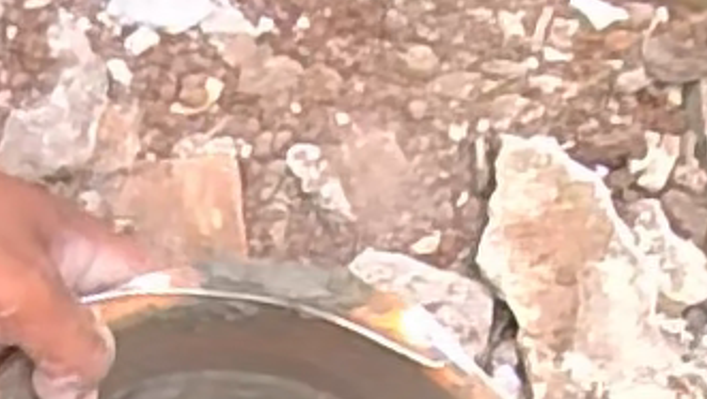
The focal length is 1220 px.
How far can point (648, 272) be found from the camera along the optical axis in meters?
0.697

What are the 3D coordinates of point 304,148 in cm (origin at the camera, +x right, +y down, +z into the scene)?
(-2.9, -3.0, 72.9)

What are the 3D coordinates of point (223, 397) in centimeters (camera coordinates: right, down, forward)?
(-5.9, 9.0, 55.0)

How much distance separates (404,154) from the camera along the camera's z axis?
740mm

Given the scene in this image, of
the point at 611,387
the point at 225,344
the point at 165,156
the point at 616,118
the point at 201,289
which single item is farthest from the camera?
the point at 616,118

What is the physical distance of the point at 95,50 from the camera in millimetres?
731

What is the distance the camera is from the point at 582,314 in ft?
2.221

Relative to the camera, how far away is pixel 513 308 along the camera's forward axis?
27.21 inches

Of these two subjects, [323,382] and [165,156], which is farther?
[165,156]

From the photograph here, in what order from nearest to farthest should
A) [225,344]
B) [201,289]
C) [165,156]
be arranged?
1. [201,289]
2. [225,344]
3. [165,156]

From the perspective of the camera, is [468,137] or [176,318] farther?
[468,137]

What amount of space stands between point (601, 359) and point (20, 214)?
0.360 metres

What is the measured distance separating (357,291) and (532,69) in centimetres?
38.3

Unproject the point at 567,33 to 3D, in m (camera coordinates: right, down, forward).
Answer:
(0.148, -0.115, 0.852)

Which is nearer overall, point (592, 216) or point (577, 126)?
point (592, 216)

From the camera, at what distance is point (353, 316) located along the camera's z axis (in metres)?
0.481

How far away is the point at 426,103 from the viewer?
77.6 cm

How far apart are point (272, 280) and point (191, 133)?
0.274 metres

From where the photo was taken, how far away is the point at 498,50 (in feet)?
2.724

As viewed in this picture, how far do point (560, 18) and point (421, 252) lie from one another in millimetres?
240

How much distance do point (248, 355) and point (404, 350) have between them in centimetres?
7.7

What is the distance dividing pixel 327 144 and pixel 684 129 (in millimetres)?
232

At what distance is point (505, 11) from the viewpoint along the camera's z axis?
2.798 feet
